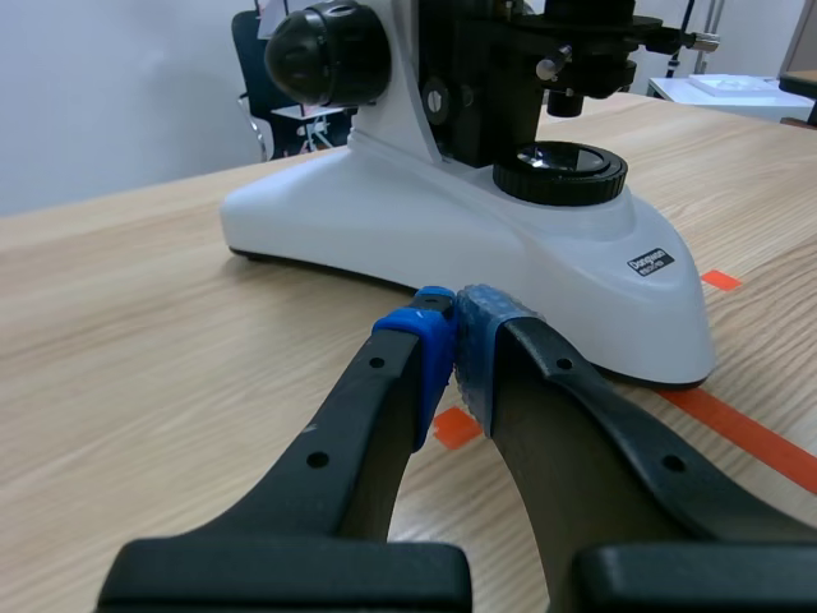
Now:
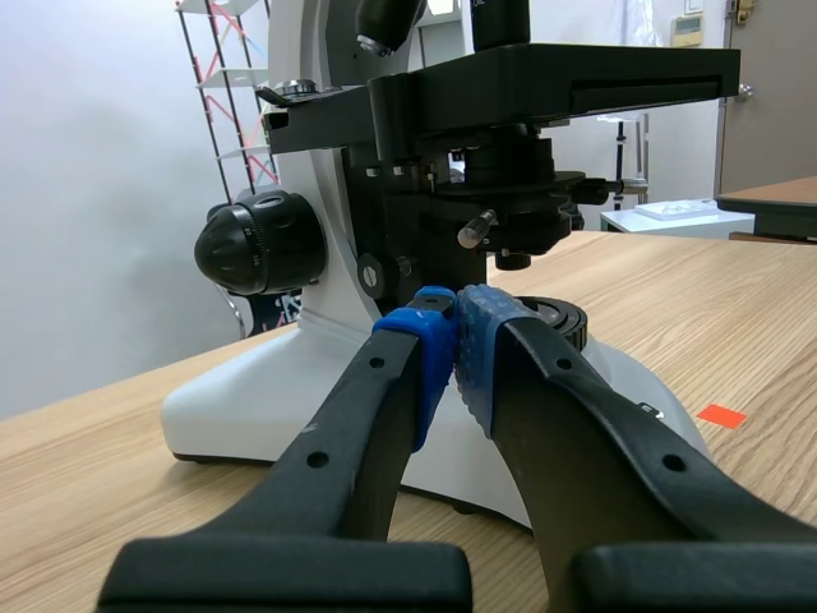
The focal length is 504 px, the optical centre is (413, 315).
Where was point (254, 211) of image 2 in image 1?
[327, 18]
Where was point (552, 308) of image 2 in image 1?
[595, 155]
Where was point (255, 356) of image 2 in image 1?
[309, 169]
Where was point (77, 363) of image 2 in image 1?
[99, 168]
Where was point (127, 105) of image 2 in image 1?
out of view
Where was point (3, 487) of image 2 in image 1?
[80, 259]
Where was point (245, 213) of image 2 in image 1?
[318, 20]
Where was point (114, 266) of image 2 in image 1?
[133, 68]
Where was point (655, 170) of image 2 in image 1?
[723, 35]
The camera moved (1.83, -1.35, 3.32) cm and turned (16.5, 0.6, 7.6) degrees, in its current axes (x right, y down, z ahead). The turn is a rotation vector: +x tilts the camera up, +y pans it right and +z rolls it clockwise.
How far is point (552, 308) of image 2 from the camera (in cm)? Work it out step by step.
In image 1: (595, 155)
Lens distortion: small
With the camera's turn undone = (595, 155) rotated by (-16.5, -0.6, -7.6) degrees = (568, 284)
Disparity in y = 284 - 308 = -24 px
Pixels from centre = 284 - 315 = -31 px
Depth = (focal length · move down - pixels from centre · move ahead) / disparity = (504 · (-1.35) - (-31) · 3.32) / (-24) = (-680.4 - (-102.92)) / (-24) = -577.48 / (-24) = 24.1 cm
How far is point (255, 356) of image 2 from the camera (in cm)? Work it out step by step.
In image 1: (309, 169)
Lens distortion: small
With the camera's turn undone = (309, 169) rotated by (-16.5, -0.6, -7.6) degrees = (299, 332)
Disparity in x = 299 - 255 = 44 px
Pixels from centre = 299 - 413 = -114 px
Depth = (focal length · move right - pixels from centre · move ahead) / disparity = (504 · 1.83 - (-114) · 3.32) / 44 = (922.32 - (-378.48)) / 44 = 1300.8 / 44 = 29.6 cm
